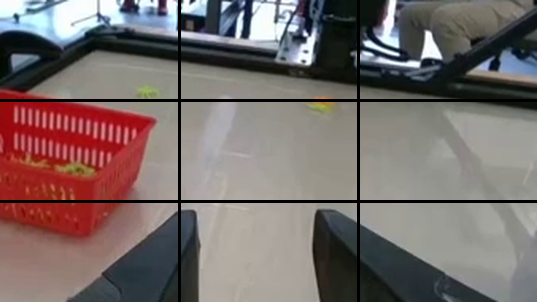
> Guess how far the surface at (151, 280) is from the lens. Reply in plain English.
About 7.2 centimeters from the camera.
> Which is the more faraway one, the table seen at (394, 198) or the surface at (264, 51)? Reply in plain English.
I'd go with the surface at (264, 51).
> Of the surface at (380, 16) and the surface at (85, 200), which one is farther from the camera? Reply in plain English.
The surface at (380, 16).
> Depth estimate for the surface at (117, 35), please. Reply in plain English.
Around 76.5 centimeters.
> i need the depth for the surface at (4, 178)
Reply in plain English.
Maybe 32.9 centimeters.
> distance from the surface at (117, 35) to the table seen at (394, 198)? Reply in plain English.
About 50.4 centimeters apart.
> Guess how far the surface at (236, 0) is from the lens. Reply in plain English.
Estimated at 241.5 centimeters.
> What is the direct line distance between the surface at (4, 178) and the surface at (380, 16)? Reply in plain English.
Approximately 50.5 centimeters.
